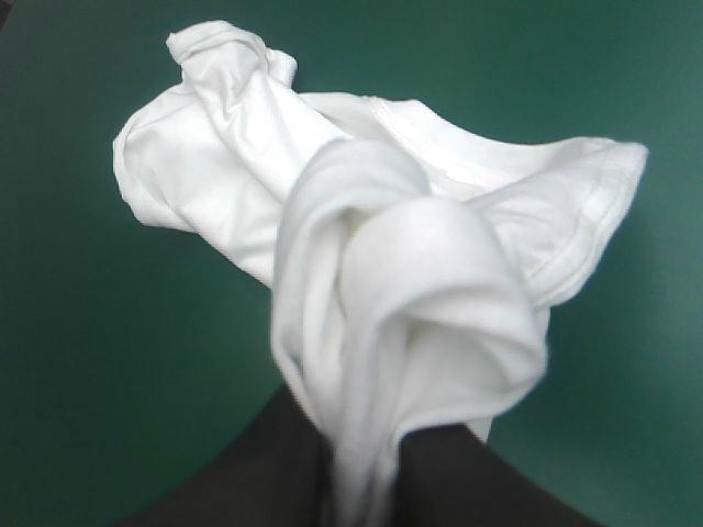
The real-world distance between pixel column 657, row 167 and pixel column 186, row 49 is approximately 296 mm.
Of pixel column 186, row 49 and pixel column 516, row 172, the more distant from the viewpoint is pixel column 186, row 49.
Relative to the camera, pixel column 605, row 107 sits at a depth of 289 mm.
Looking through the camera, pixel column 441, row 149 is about 317 mm away.
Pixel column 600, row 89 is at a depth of 293 mm.
